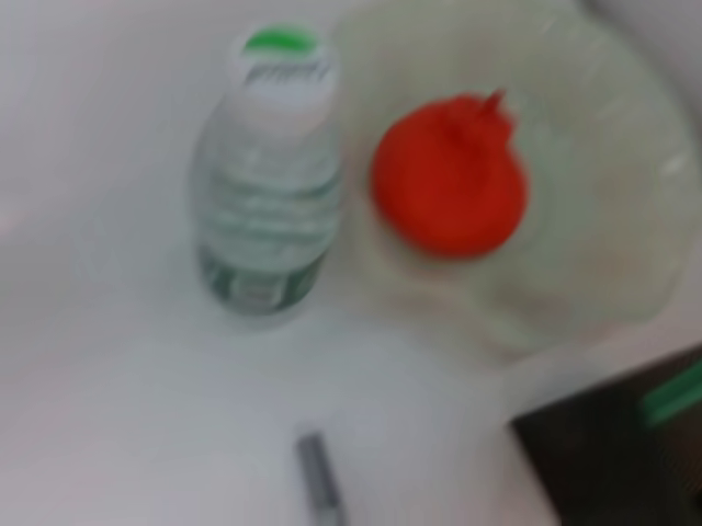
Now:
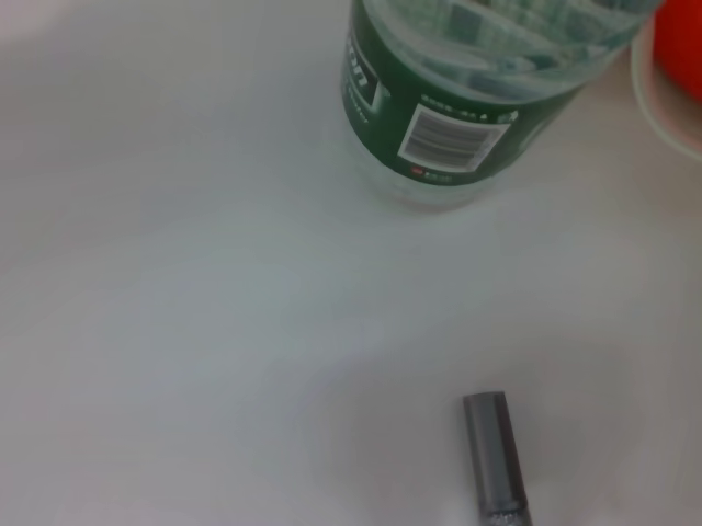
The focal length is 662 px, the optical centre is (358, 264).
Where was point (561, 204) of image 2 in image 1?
[346, 314]
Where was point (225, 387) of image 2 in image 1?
[139, 460]
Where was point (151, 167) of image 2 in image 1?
[78, 323]
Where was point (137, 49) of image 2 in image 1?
[62, 249]
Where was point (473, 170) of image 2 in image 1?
[275, 306]
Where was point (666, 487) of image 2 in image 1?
[426, 481]
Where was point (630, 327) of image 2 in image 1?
[395, 384]
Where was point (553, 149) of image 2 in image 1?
[338, 281]
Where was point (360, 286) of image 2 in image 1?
[223, 382]
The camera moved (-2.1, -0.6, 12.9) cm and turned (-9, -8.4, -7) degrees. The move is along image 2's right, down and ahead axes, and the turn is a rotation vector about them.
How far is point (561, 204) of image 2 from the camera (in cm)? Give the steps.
In image 1: (346, 314)
Lens distortion: small
Corrected for the turn = (346, 314) rotated by (9, 8.4, 7) degrees = (444, 214)
Shift in x = 444 - 561 = -117 px
Pixels from centre = 444 - 358 = 86 px
Depth = (focal length · move right - pixels from centre · move ahead) / shift = (662 · (-2.1) - 86 · 12.9) / (-117) = (-1390.2 - 1109.4) / (-117) = -2499.6 / (-117) = 21.4 cm
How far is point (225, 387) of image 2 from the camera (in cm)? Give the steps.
In image 1: (139, 460)
Lens distortion: small
Corrected for the turn = (139, 460) rotated by (9, 8.4, 7) degrees = (233, 326)
Shift in y = 326 - 387 = -61 px
Pixels from centre = 326 - 264 = 62 px
Depth = (focal length · move down - pixels from centre · move ahead) / shift = (662 · (-0.6) - 62 · 12.9) / (-61) = (-397.2 - 799.8) / (-61) = -1197 / (-61) = 19.6 cm
